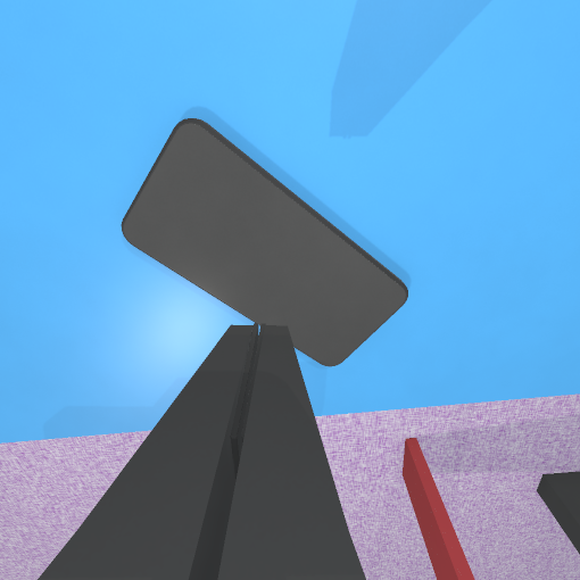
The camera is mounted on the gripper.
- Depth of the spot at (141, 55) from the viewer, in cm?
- 14.1 cm
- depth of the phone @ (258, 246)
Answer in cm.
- 17.0 cm
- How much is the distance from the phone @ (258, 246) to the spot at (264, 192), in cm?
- 2.7 cm
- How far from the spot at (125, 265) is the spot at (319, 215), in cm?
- 10.8 cm
